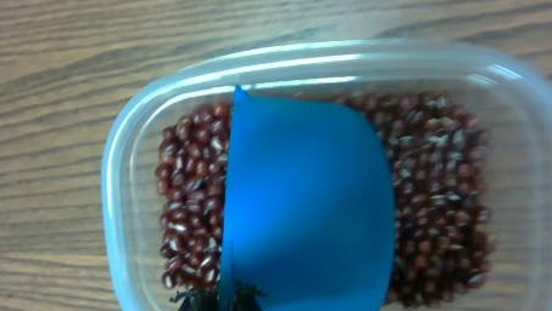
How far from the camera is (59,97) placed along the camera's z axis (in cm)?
21.7

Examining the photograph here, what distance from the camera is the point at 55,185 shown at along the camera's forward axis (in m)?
0.22

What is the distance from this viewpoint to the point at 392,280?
173 mm

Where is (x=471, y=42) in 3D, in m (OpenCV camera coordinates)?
(0.090, -0.052, 0.195)

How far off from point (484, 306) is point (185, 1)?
218 millimetres

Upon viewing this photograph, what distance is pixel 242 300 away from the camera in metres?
0.08

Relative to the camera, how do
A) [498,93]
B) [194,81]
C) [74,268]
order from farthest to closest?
[74,268] > [498,93] > [194,81]

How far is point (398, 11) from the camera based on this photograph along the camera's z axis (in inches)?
7.74

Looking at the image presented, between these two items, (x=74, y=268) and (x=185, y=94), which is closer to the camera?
(x=185, y=94)

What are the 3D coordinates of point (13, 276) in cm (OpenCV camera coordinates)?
(-16.8, 7.8, 23.1)

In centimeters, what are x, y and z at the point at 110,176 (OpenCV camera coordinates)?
(-6.2, 0.8, 14.2)

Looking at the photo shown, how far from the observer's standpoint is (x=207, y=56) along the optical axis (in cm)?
20.7

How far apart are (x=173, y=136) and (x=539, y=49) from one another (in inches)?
6.66

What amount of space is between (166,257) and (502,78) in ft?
0.57

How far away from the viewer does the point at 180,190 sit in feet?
0.53

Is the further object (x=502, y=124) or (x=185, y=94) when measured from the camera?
(x=502, y=124)

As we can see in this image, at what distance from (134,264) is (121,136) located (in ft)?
0.17

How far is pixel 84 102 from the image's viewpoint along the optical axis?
21.6cm

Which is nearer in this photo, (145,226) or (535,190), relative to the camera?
(145,226)

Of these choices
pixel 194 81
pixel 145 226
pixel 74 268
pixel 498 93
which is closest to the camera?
pixel 194 81

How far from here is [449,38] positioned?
0.20 meters

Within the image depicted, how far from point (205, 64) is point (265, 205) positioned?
12.7 centimetres

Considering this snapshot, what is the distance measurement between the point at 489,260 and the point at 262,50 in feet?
0.50
